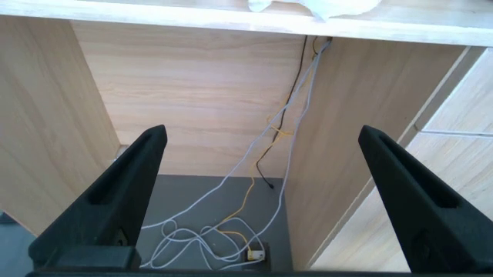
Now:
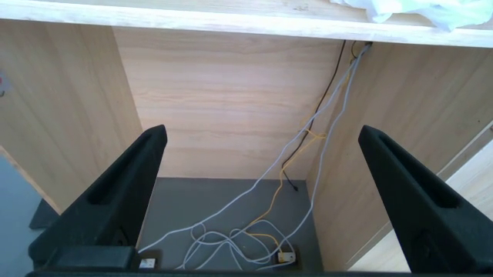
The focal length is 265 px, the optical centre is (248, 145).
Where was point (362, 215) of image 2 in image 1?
[321, 213]
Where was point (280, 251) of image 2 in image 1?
[248, 248]
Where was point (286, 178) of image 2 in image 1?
[260, 175]
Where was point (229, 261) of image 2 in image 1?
[198, 259]
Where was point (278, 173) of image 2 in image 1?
[250, 171]
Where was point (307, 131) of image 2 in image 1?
[274, 129]
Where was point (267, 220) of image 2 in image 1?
[240, 218]
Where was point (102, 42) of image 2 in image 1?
[57, 36]
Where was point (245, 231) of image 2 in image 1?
[216, 228]
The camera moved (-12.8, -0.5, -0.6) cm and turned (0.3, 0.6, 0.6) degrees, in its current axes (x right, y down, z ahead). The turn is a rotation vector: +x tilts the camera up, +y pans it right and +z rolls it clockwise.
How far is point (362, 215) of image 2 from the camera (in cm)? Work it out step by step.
In image 1: (321, 213)
Lens distortion: small
With the camera's turn undone = (321, 213) rotated by (-0.3, -0.6, -0.6) degrees = (319, 214)
Disparity in x = 319 − 362 = -43 px
Pixels from centre = 319 − 248 = 71 px
Depth = (focal length × move right − pixels from centre × move ahead) / disparity = (265 × (-12.8) − 71 × (-0.6)) / (-43) = (-3392 − (-42.6)) / (-43) = -3349.4 / (-43) = 77.9 cm
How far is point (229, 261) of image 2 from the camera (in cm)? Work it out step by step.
In image 1: (198, 259)
Lens distortion: small
With the camera's turn undone = (198, 259) rotated by (-0.3, -0.6, -0.6) degrees = (196, 261)
Disparity in x = 196 − 229 = -33 px
Pixels from centre = 196 − 248 = -52 px
Depth = (focal length × move right − pixels from centre × move ahead) / disparity = (265 × (-12.8) − (-52) × (-0.6)) / (-33) = (-3392 − 31.2) / (-33) = -3423.2 / (-33) = 103.7 cm
